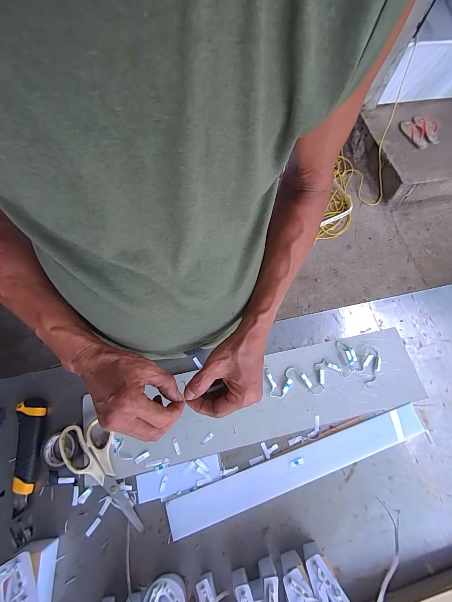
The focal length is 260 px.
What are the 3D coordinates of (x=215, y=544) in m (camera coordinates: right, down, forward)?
(-0.017, 0.372, 0.392)

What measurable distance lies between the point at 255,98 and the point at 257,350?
24.5 centimetres

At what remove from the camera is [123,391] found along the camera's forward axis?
0.272 metres

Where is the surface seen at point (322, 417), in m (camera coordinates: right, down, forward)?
(0.171, 0.206, 0.454)

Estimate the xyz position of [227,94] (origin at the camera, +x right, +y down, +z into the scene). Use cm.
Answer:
(0.1, -12.8, 15.9)

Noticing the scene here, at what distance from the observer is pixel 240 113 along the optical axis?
17.0 cm

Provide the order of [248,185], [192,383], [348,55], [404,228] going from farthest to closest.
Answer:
[404,228] → [192,383] → [248,185] → [348,55]

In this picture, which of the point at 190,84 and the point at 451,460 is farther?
the point at 451,460

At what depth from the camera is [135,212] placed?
8.28 inches

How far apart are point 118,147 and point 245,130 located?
8.6cm

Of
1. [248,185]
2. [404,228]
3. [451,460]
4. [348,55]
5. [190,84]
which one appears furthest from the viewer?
[404,228]

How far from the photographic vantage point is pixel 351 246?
58.39 inches

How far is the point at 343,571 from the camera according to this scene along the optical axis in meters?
0.380

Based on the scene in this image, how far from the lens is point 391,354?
496 mm

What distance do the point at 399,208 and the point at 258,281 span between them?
67.13 inches

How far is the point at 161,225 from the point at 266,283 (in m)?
0.166

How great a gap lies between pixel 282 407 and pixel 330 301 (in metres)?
1.023

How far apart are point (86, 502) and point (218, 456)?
21.4 cm

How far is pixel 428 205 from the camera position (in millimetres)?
1558

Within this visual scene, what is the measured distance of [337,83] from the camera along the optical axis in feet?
0.579

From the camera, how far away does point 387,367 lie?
486 millimetres

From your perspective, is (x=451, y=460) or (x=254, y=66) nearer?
(x=254, y=66)

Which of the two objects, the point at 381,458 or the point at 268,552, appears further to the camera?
the point at 381,458
